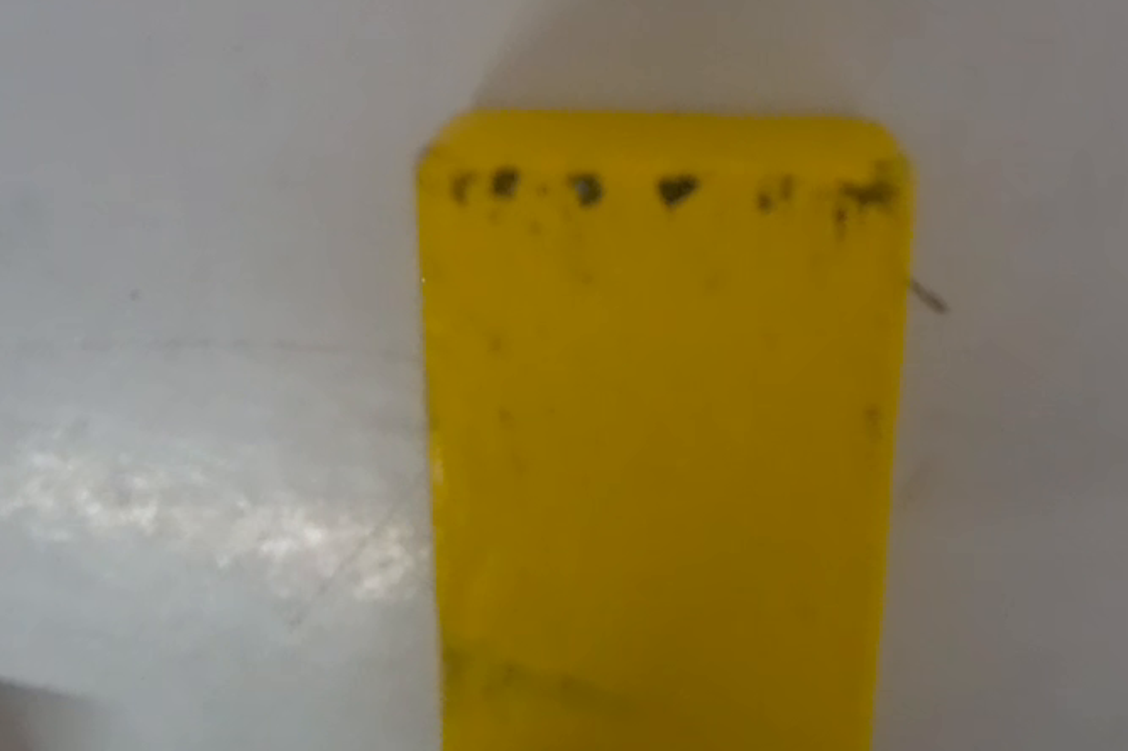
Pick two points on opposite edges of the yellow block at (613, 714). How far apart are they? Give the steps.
Physical span ≈ 2.8 cm
Edge pixels: (443, 714), (870, 714)
Span in pixels = 870 − 443 = 427 px
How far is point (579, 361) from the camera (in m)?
0.067
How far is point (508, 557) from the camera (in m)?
0.070
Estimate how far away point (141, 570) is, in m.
0.091
